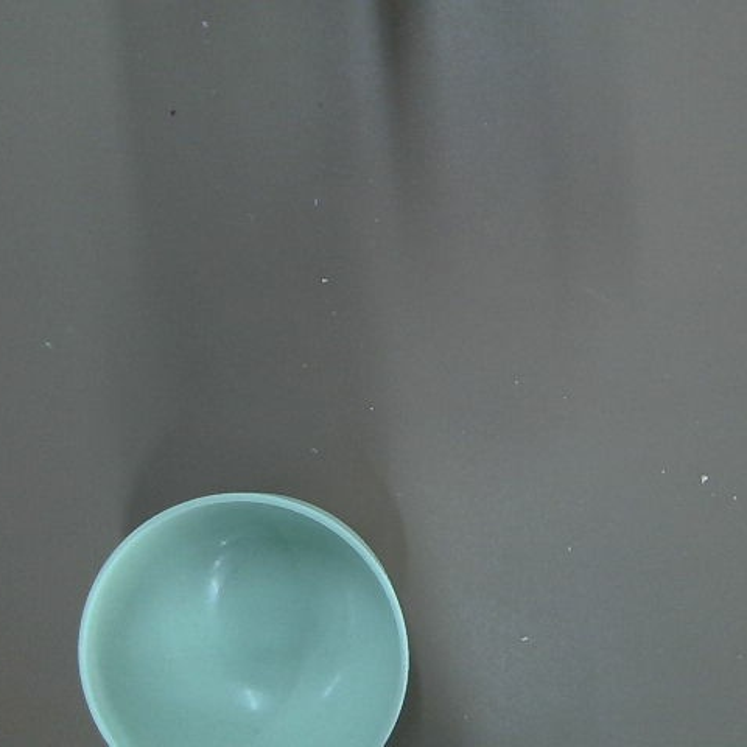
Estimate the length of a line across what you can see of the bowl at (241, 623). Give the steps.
True size ≈ 13.2 cm
Edges: (81, 620), (403, 620)
Apparent size = 403 − 81 = 322 px
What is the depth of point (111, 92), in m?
0.337
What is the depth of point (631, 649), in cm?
34.8
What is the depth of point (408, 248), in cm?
33.9
